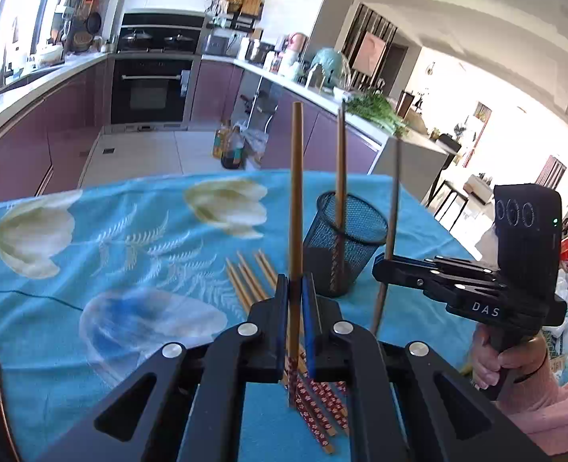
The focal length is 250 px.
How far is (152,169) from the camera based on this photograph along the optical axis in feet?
5.218

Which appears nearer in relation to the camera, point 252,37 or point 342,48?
point 252,37

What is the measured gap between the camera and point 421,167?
990 mm

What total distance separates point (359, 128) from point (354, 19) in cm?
317.3

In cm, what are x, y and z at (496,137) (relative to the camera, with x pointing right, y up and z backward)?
(485.8, 206.3, -370.7)

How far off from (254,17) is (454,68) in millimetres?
4391

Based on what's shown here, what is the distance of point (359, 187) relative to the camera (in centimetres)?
51.7

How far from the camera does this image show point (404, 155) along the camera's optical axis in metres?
0.860

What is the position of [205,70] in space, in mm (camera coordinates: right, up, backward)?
(-751, 1476, -1840)

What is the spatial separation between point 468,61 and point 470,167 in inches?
104.85

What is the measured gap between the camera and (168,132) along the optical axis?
2.091 m

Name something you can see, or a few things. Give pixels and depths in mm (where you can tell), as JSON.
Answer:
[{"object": "oven", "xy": [153, 88], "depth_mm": 1737}, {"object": "blue flowered cloth", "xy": [91, 240], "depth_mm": 227}, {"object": "wooden chopstick", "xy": [295, 200]}]

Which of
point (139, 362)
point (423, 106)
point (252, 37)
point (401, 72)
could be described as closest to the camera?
point (139, 362)

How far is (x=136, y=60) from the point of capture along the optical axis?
1.460m

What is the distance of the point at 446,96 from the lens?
152.32 inches

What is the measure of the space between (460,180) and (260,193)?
17.083 ft

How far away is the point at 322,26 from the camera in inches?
54.68

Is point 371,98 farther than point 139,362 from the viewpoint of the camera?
Yes
